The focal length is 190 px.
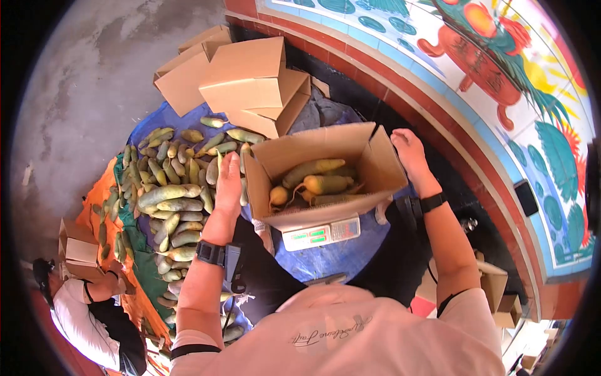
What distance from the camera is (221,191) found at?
32.8 centimetres

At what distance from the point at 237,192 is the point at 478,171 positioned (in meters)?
0.741

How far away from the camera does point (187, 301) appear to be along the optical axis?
0.773 feet

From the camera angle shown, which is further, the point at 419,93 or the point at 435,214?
the point at 419,93

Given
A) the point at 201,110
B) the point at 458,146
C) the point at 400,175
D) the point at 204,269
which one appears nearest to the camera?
the point at 204,269

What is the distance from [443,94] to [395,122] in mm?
260

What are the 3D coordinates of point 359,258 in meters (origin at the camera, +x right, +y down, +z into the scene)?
(0.235, 0.311, 0.782)

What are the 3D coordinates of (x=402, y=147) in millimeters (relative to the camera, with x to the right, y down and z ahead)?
(196, -80, 348)

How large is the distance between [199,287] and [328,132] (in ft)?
1.454

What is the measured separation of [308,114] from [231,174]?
2.563ft

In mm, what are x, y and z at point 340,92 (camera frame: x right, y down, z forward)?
(175, -478, 881)

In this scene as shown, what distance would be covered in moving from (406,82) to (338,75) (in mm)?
357

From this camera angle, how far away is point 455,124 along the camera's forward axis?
0.478 meters

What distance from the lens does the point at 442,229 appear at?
27.1 cm

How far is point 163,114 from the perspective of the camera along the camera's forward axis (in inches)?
39.71

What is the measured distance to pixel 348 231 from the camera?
78.6cm

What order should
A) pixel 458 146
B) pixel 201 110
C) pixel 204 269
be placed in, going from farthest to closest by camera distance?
pixel 201 110
pixel 458 146
pixel 204 269

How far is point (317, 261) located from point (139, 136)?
142.4 centimetres

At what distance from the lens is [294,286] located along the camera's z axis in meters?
0.461

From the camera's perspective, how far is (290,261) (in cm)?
78.2

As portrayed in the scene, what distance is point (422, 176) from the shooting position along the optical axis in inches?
12.35

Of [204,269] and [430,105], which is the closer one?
[204,269]
